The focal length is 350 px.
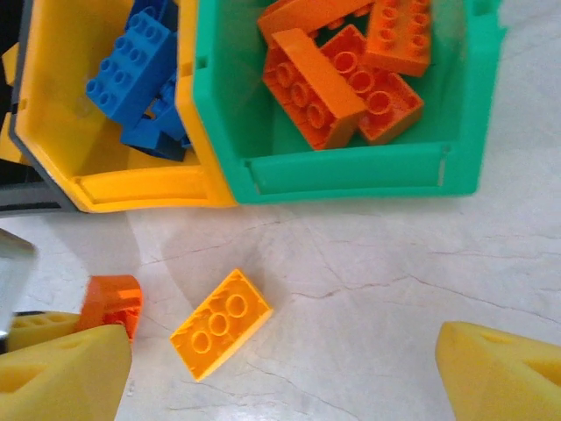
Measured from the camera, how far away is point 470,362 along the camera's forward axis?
0.08 metres

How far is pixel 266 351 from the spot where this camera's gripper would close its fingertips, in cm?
12.7

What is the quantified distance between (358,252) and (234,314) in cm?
8.0

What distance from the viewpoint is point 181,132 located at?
212 millimetres

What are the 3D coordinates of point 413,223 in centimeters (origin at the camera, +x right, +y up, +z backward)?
(7.5, -0.6, -18.9)

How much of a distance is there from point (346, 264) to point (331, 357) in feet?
0.17

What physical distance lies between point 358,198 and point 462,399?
0.13m

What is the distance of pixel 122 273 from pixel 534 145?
27.3 centimetres

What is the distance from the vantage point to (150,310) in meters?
0.24

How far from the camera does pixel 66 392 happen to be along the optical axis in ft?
0.22

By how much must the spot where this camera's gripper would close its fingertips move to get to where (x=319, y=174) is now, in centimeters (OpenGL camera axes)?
(2.0, 5.3, -7.6)

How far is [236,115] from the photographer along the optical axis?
171mm

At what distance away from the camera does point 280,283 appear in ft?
0.69

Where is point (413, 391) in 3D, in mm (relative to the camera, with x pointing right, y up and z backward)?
(71, -93, -177)

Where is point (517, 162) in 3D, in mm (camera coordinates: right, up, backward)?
(123, 25, -175)

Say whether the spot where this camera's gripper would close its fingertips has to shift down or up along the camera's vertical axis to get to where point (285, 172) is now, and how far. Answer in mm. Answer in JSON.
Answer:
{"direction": "up", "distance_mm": 55}

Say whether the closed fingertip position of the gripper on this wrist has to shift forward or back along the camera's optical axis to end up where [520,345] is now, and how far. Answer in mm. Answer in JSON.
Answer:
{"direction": "back", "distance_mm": 19}

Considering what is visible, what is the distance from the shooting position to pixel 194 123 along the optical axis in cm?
16.2

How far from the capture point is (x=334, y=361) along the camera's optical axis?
19.4 cm

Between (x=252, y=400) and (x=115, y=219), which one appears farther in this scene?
(x=115, y=219)

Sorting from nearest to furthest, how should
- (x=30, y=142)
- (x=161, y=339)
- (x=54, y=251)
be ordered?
(x=30, y=142) < (x=161, y=339) < (x=54, y=251)

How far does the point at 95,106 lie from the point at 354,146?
17.8 centimetres

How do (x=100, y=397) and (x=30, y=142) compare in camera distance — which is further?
(x=30, y=142)

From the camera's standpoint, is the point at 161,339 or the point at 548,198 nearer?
the point at 548,198

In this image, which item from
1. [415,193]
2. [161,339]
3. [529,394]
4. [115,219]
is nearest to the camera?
[529,394]

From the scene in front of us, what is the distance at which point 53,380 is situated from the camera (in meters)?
0.06
